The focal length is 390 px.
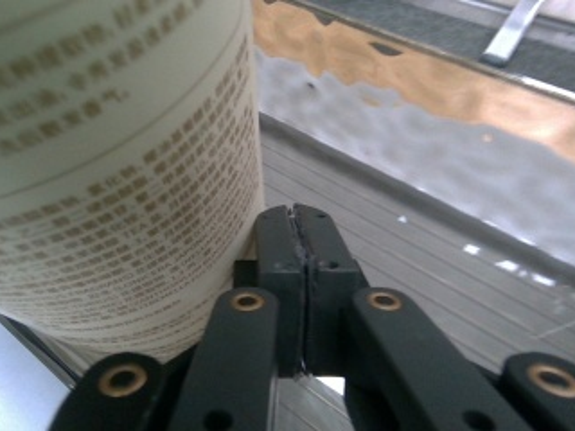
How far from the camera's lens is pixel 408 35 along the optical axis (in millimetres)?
1256

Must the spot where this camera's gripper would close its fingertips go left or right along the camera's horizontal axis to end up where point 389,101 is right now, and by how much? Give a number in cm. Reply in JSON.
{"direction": "right", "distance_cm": 4.4}

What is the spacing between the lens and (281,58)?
0.618 feet

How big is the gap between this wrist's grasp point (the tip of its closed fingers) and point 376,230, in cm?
8.9

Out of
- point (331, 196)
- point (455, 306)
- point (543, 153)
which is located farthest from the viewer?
point (331, 196)

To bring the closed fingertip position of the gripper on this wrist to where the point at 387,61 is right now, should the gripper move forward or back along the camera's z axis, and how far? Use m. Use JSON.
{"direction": "forward", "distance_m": 0.044}

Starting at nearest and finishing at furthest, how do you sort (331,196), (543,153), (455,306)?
(543,153) → (455,306) → (331,196)

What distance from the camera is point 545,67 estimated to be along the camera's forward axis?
1.16m

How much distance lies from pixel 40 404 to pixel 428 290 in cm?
17.0

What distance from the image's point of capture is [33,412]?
0.15 metres

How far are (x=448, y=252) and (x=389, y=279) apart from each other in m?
0.03

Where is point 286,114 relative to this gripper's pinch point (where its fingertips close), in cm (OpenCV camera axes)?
(-0.1, -6.3, 10.5)

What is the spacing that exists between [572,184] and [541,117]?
32mm

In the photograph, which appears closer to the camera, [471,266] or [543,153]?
[543,153]

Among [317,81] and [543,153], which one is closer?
[543,153]

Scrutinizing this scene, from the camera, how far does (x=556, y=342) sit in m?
0.17

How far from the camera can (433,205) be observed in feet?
0.65

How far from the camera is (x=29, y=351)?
0.16 metres

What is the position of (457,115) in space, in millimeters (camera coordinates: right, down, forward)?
(66, -39, 159)

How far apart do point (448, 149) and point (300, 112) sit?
0.08 metres

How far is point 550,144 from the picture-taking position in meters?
0.15

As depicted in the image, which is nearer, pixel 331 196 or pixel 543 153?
pixel 543 153

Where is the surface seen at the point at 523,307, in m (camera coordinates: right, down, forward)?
(0.100, 0.039, 0.173)

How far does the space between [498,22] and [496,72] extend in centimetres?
139.3

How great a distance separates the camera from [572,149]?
0.476ft

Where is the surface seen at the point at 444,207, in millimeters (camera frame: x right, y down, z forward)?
(76, -4, 197)

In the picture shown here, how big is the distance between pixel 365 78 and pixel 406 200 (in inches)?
2.54
